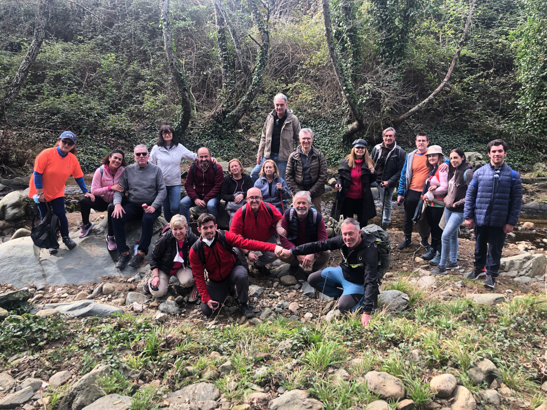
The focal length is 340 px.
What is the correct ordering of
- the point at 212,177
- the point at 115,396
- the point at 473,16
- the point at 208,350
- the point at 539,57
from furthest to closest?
1. the point at 473,16
2. the point at 539,57
3. the point at 212,177
4. the point at 208,350
5. the point at 115,396

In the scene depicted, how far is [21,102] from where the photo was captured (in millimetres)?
12758

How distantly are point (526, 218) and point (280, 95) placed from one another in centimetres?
727

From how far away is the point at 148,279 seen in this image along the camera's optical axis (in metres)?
5.17

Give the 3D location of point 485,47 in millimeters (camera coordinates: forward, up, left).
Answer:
(15195, 7009, -9474)

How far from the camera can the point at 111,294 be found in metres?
4.98

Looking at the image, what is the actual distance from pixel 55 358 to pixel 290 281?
10.6 feet

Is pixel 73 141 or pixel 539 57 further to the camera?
pixel 539 57

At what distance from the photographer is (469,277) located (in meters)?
5.31

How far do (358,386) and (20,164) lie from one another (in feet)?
38.5

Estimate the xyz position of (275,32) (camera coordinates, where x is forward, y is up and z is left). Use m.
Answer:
(16.44, 8.35, -0.10)

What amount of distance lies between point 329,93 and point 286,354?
12.8 meters

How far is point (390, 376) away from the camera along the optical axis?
3.06 metres

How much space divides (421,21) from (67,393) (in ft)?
52.6

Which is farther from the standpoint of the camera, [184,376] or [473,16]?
[473,16]

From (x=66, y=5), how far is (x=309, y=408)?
21.9 metres

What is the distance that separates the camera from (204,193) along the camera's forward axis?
655 cm

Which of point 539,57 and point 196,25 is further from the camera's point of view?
point 196,25

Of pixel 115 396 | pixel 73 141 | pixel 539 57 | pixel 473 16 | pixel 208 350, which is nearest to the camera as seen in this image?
pixel 115 396

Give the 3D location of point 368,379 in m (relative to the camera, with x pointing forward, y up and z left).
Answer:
(3.04, -1.56, -0.85)

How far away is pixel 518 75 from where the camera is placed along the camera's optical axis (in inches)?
537

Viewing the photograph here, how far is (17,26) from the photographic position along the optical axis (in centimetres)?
1642

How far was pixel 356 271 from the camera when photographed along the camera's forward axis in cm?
439
